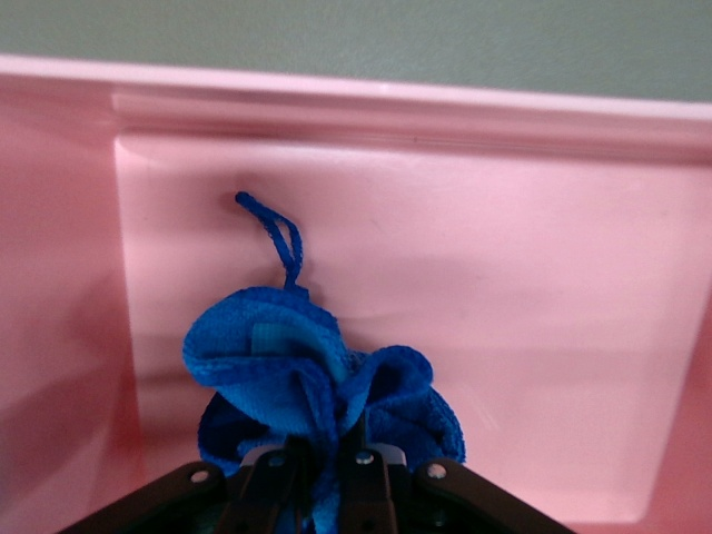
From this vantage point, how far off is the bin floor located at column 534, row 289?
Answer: Approximately 209mm.
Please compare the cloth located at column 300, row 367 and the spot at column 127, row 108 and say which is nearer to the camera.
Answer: The cloth located at column 300, row 367 is in front.
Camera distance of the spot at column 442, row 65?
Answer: Roughly 179mm.
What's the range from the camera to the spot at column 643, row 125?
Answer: About 123mm.
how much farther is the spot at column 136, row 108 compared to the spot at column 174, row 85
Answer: Something like 42mm.
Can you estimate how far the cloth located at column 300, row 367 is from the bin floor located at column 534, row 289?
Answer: Around 133mm, point to point.
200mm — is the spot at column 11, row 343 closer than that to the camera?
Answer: Yep.
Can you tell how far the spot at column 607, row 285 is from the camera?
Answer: Somewhere near 210mm.
